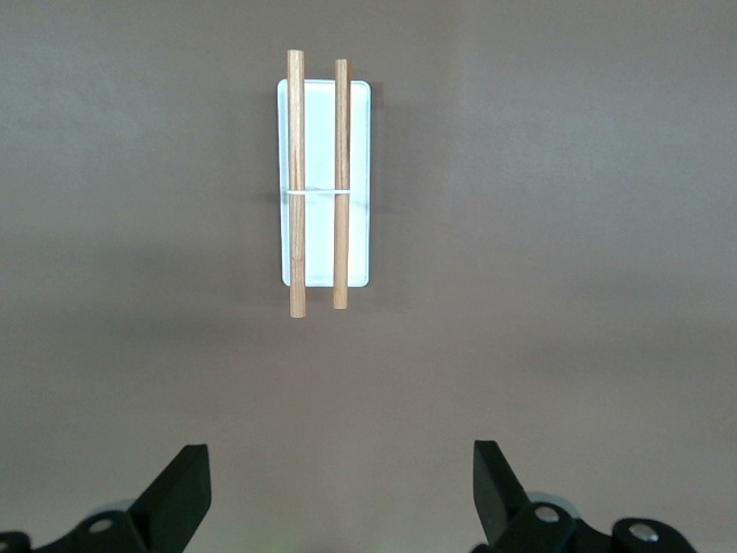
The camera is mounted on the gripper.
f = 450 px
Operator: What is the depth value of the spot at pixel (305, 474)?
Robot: Roughly 611 mm from the viewpoint.
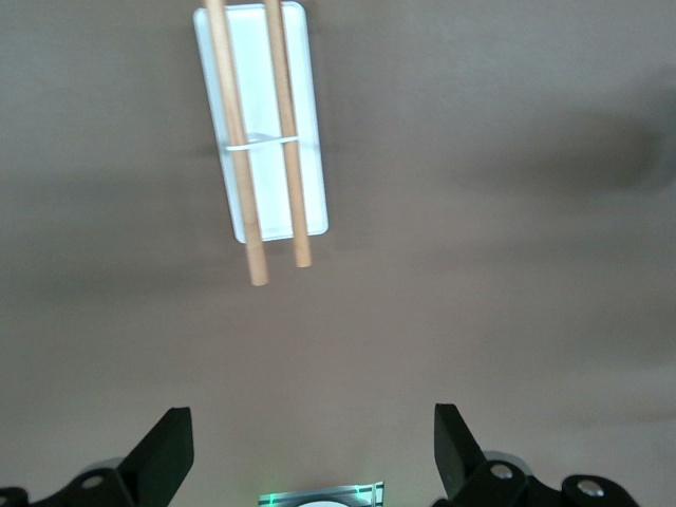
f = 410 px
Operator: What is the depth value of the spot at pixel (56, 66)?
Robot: Roughly 391 mm from the viewpoint.
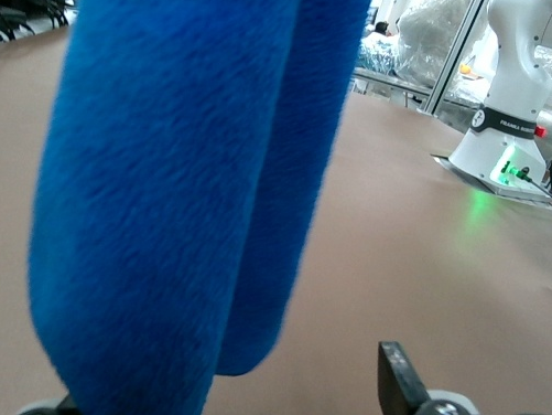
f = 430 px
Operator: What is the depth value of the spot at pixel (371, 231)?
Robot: Roughly 536 mm from the viewpoint.
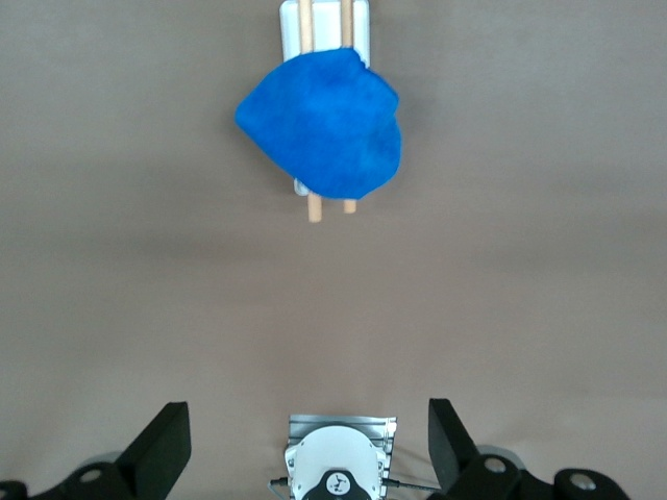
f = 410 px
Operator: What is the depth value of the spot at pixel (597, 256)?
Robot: Roughly 615 mm from the viewpoint.
